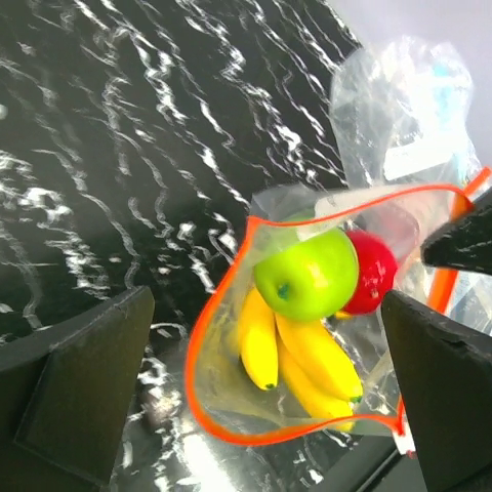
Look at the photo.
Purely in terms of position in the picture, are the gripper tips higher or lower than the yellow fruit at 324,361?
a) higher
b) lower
a
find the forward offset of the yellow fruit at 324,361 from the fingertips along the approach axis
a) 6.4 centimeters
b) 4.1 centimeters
b
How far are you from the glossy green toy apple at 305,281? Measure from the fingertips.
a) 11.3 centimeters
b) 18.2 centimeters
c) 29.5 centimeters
a
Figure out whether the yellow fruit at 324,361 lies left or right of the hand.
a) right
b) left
a
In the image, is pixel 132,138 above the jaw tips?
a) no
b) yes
b
